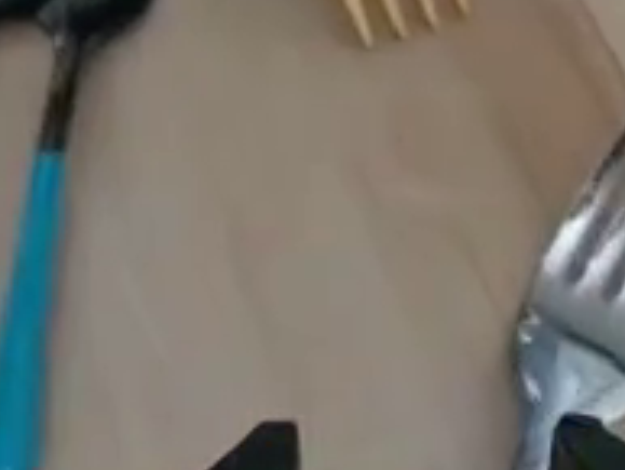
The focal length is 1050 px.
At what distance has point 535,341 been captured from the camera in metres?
0.147

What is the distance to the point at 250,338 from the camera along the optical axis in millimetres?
149

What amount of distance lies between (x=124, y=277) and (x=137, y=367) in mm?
14

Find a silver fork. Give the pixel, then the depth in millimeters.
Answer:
(623, 257), 154 millimeters

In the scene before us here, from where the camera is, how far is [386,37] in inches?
6.79

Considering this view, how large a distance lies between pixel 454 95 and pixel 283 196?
0.033m

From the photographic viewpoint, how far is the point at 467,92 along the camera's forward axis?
0.552 feet

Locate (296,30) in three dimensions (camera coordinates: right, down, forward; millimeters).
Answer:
(-3, -33, 173)

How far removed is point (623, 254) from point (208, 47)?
0.073 meters

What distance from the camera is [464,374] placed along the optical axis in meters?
0.147

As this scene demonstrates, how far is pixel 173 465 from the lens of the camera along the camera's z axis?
141mm

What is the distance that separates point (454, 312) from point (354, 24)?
5.1 cm

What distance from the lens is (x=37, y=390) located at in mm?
144

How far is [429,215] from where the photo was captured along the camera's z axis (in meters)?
0.158

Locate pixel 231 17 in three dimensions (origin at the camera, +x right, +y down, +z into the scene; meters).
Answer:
(-0.013, -0.035, 0.174)
